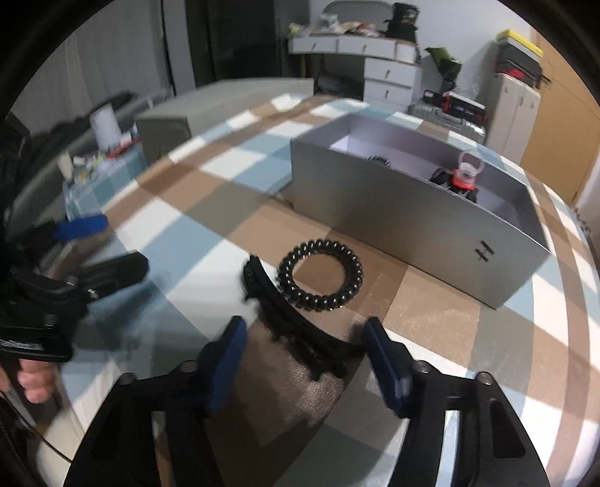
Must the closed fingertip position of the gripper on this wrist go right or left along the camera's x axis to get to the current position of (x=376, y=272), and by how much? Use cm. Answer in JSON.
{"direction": "right", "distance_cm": 4.6}

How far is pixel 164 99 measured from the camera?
3.647ft

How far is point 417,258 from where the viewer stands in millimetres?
146

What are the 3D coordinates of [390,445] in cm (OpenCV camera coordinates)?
(4.3, 9.4, 8.3)

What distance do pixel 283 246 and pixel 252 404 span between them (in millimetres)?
108

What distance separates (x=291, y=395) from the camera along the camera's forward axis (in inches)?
4.07

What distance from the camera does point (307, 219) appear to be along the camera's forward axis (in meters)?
0.184

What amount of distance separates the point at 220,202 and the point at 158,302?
109mm

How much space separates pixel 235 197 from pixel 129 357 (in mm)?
165

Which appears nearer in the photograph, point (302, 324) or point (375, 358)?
point (375, 358)

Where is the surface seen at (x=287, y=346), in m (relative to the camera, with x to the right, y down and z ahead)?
(-0.010, 0.047, 0.121)

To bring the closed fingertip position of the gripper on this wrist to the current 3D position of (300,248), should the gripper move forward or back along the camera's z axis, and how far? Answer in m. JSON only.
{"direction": "forward", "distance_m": 0.026}

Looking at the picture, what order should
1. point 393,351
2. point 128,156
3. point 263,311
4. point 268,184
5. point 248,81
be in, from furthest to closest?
point 128,156 > point 248,81 > point 268,184 > point 263,311 > point 393,351

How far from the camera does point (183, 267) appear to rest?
0.507 feet

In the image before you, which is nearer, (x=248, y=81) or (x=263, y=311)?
(x=263, y=311)

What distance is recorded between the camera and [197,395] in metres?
0.060

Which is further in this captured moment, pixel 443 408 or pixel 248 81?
pixel 248 81

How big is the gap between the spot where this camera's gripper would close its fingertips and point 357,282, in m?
0.039

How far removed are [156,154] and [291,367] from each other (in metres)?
0.628

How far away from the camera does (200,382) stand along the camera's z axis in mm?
66

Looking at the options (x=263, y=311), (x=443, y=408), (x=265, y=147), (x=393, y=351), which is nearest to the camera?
(x=443, y=408)

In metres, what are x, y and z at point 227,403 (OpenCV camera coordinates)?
(-0.041, 0.075, 0.099)

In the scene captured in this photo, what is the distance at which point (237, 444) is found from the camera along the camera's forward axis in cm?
8.5

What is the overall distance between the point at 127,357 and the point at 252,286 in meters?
0.102

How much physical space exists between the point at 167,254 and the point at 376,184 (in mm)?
163

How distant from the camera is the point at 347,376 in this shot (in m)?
0.109

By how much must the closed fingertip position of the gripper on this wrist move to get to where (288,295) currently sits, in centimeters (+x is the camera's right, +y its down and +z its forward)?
(-1.1, -1.6, 0.6)
